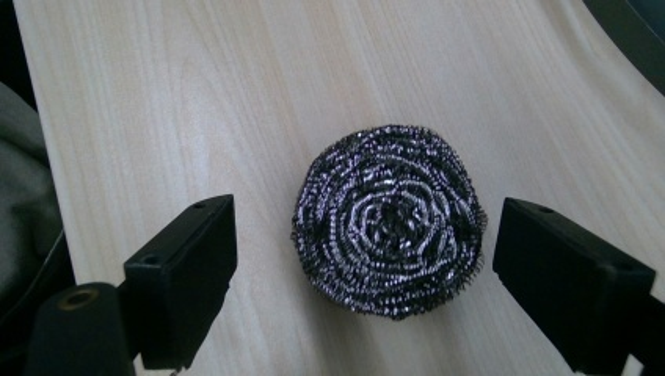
Would you mind estimating how wide the round steel wool scourer at (x=391, y=218) is?

5.4 cm.

